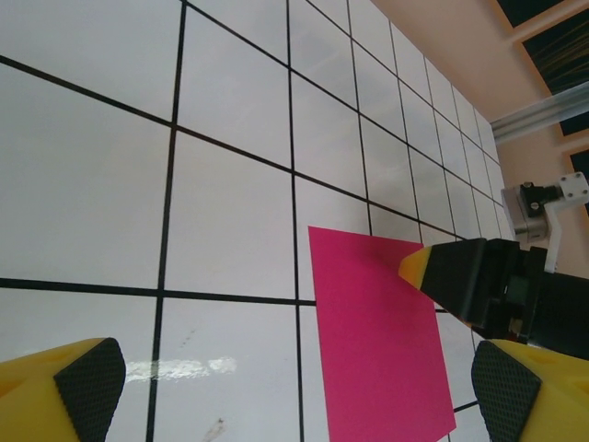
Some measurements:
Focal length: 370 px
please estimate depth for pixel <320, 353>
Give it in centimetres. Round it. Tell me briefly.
I'd estimate 26 centimeters.
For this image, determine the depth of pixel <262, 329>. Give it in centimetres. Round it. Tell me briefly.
Depth: 23 centimeters.
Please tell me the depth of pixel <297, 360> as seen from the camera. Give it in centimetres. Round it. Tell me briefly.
It's 24 centimeters away.
